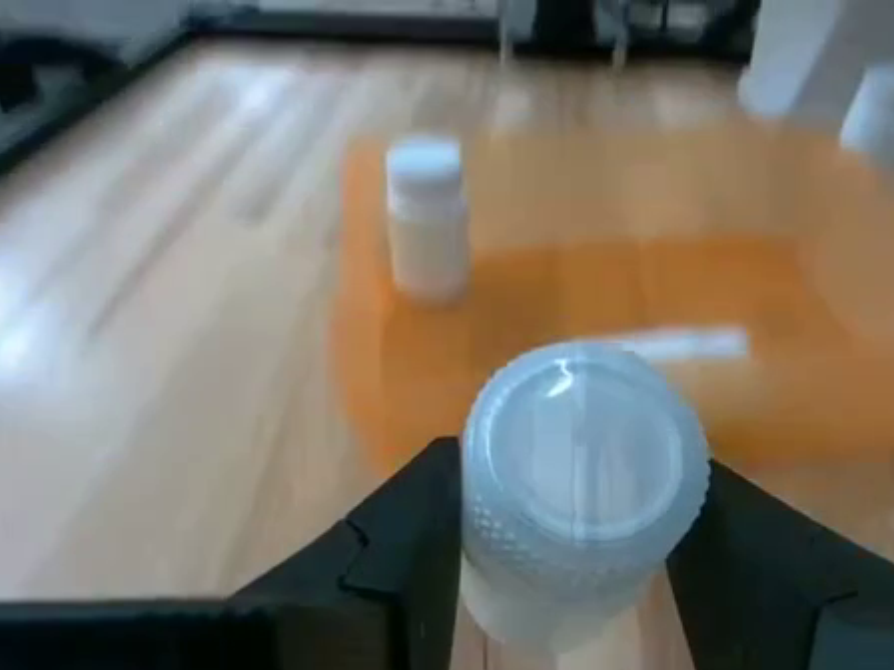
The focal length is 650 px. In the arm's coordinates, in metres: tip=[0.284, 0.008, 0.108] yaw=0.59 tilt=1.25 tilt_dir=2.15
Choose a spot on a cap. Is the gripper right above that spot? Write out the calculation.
Cap: at (583, 449)
Going straight down, the gripper lands at: (571, 477)
Offset right in the picture ≈ -0.001 m
Offset up in the picture ≈ -0.014 m (measured parallel to the ground, though from here the point appears above the landing spot)
Picture right, in the arm's axes = (cos(yaw), sin(yaw)) = (cos(0.59), sin(0.59)) = (0.831, 0.556)
Picture up, in the arm's axes = (-sin(yaw), cos(yaw)) = (-0.556, 0.831)
Move = offset right · picture right + offset up · picture up = -0.001 · (0.831, 0.556) + (-0.014) · (-0.556, 0.831) = (0.007, -0.012) m
Goal = tip + move = (0.284, 0.008) + (0.007, -0.012) = (0.291, -0.004) m
Length of the move = √(0.007² + (-0.012)²) = 0.014 m
Lined up (within 0.02 m)? 0.014 < 0.02, so yes
